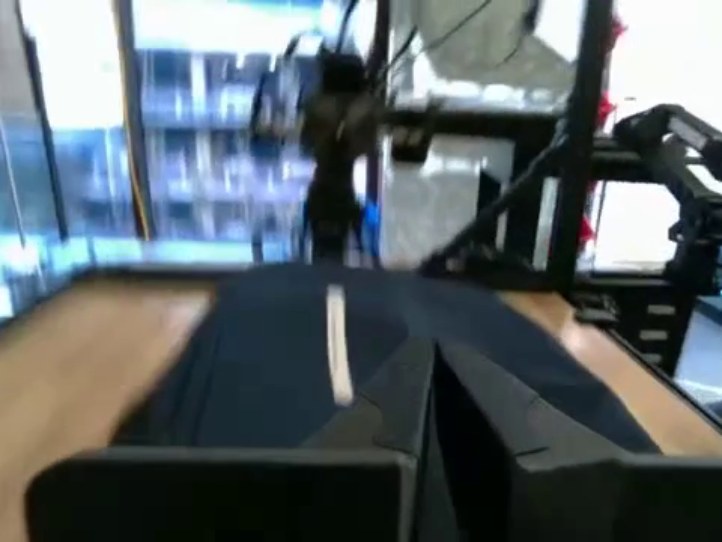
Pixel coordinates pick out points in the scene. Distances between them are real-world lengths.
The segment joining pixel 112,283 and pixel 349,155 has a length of 441 mm.
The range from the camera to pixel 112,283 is 730 mm.
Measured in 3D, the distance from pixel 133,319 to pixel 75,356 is 95 mm.
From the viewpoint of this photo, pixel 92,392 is 465 mm away.
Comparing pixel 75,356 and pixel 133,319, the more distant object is pixel 133,319.
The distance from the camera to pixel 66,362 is 514 mm.
